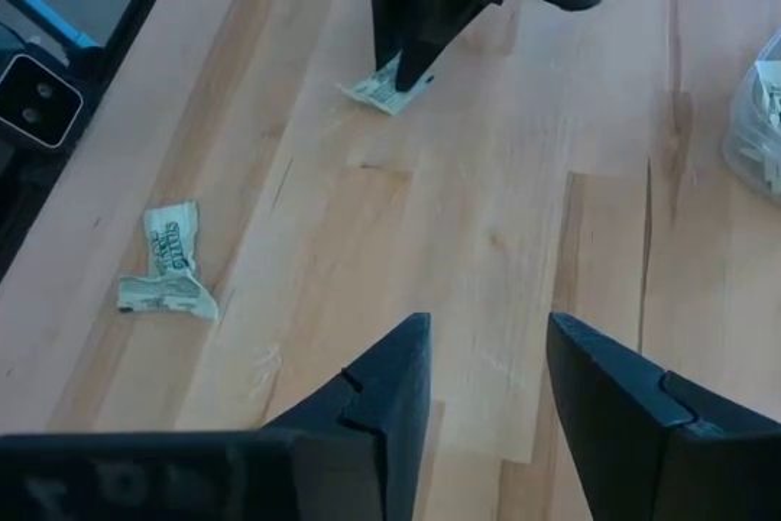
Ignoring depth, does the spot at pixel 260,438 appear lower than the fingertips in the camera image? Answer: yes
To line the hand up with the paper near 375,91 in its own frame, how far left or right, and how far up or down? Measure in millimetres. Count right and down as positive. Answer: [-61, -49]
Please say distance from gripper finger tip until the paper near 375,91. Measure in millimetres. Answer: 234
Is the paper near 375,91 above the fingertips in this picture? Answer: yes
